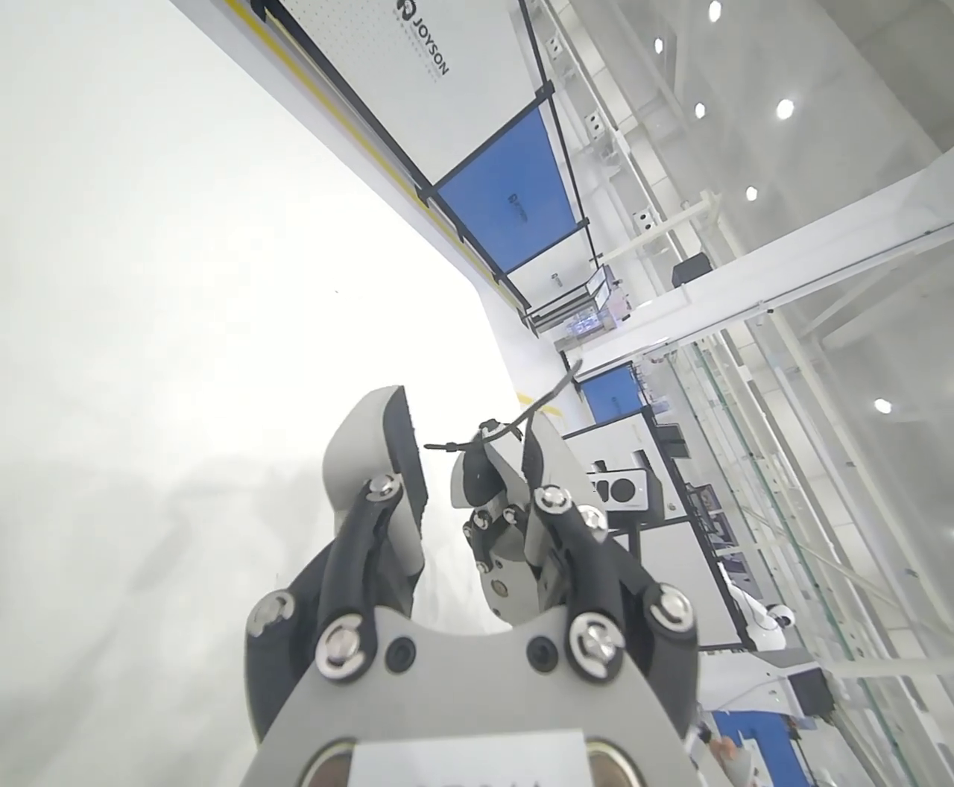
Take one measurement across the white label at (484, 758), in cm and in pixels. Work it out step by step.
Real size ≈ 3.3 cm
Opposite edges: (352, 758), (586, 758)
Size in pixels = 586 - 352 = 234 px
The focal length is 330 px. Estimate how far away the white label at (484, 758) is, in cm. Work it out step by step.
Distance from the camera = focal length × real size / size in pixels = 330 × 3.3 / 234 = 4.7 cm
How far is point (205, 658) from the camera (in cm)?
13.9
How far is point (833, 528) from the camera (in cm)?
405.2
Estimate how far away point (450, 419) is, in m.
0.410
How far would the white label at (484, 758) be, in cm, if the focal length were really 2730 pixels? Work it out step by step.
Distance from the camera = focal length × real size / size in pixels = 2730 × 3.3 / 234 = 38.5 cm
